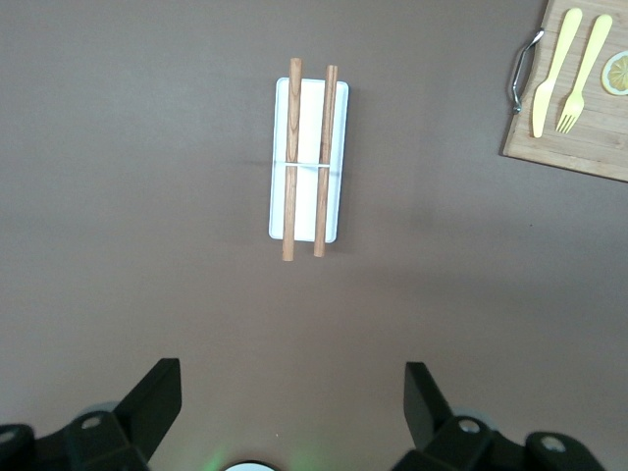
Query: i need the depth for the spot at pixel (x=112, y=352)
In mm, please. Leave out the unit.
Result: 657
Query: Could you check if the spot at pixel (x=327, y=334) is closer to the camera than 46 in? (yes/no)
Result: Yes.
